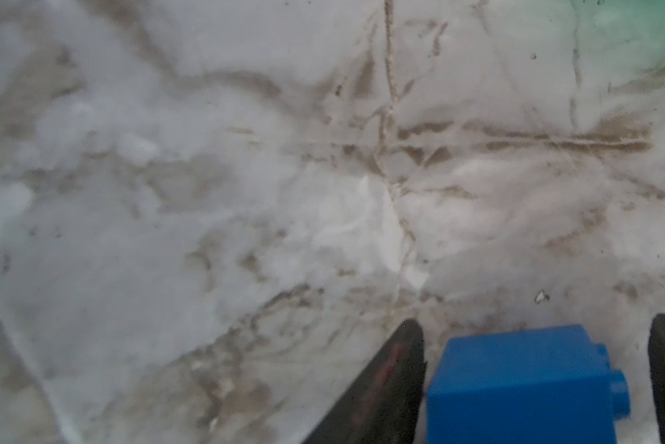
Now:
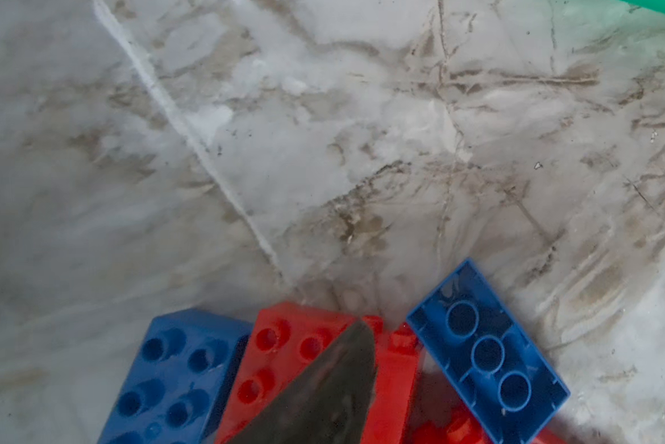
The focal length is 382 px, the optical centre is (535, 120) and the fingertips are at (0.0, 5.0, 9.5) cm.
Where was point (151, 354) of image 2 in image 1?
out of view
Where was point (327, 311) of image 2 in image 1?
out of view
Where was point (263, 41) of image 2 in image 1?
[91, 71]
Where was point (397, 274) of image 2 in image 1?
out of view
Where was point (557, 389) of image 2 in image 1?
out of view
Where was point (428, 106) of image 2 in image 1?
[359, 187]
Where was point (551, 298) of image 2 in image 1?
out of view
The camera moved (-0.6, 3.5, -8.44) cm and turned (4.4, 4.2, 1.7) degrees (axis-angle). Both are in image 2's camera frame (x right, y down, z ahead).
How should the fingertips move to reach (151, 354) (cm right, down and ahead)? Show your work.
Match in image 1: out of view, so can't triangulate
Depth by eye: about 13.7 cm
Right of the camera: about -13.9 cm
Down from the camera: about 7.9 cm
Offset = (right, down, depth) - fingertips = (-13.9, 7.9, 13.7) - (0.0, 5.0, 9.5) = (-13.9, 2.9, 4.2) cm
Is that point where the fingertips would close? no
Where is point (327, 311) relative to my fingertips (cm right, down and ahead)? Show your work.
Match in image 1: out of view, so can't triangulate
Depth by eye: about 15.8 cm
Right of the camera: about -8.6 cm
Down from the camera: about 7.4 cm
Offset = (right, down, depth) - fingertips = (-8.6, 7.4, 15.8) - (0.0, 5.0, 9.5) = (-8.6, 2.4, 6.3) cm
Is that point where the fingertips would close? no
